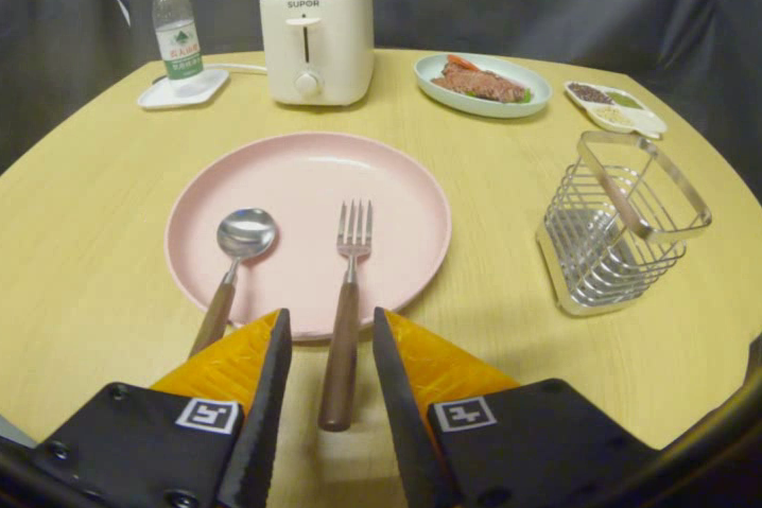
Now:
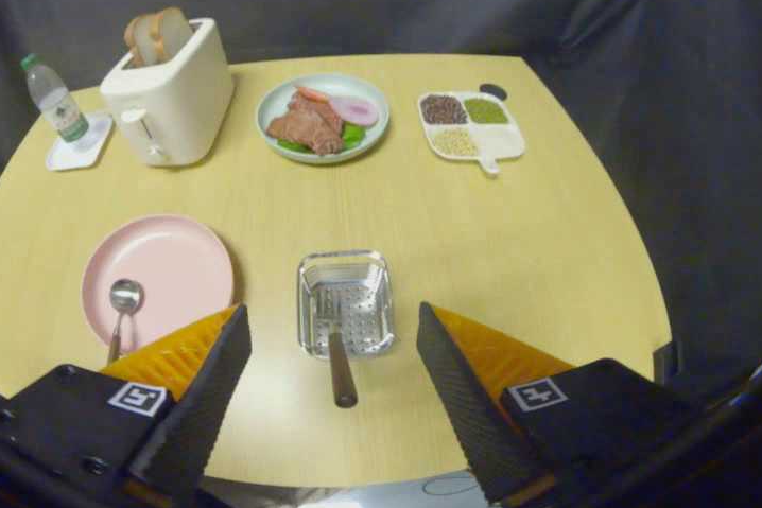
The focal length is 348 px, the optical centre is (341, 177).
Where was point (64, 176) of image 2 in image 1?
[158, 116]
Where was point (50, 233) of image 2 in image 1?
[121, 166]
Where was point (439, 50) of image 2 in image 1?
[556, 61]
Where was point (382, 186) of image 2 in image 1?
[562, 142]
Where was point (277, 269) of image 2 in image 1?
[481, 209]
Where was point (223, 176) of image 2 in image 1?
[383, 121]
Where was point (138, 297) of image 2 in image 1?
[270, 234]
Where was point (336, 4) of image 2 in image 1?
[467, 5]
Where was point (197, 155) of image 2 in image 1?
[354, 95]
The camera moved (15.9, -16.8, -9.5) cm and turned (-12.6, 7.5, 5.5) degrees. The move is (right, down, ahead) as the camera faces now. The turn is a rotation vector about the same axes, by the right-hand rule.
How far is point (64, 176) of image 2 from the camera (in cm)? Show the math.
Match in image 1: (158, 116)
Lens distortion: too large to triangulate
Depth by eye ~ 49.5 cm
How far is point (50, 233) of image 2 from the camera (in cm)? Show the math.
Match in image 1: (121, 166)
Lens distortion: too large to triangulate
Depth by eye ~ 41.3 cm
